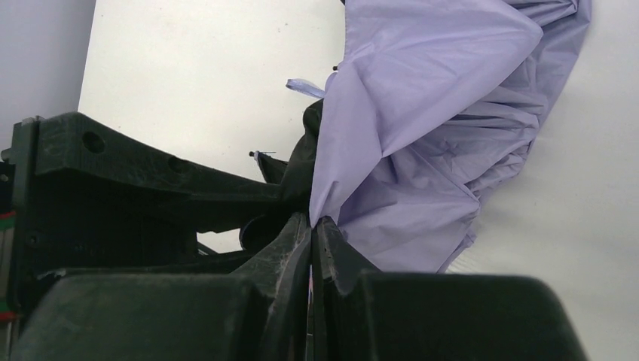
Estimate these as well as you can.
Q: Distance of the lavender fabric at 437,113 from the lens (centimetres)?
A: about 18.7 centimetres
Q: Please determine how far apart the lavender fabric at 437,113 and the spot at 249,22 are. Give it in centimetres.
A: about 31.4 centimetres
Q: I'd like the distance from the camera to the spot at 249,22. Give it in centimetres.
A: about 40.9 centimetres
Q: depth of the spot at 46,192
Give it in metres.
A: about 0.102 metres
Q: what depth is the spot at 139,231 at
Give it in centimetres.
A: about 13.7 centimetres
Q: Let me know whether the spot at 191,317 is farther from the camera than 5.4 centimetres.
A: no
